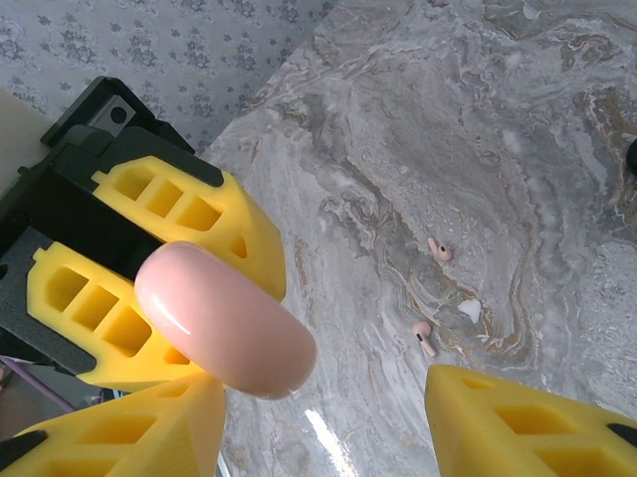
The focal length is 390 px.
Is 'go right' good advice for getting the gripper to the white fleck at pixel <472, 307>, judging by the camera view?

yes

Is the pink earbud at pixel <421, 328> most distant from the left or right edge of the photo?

left

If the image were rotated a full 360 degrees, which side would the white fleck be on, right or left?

right

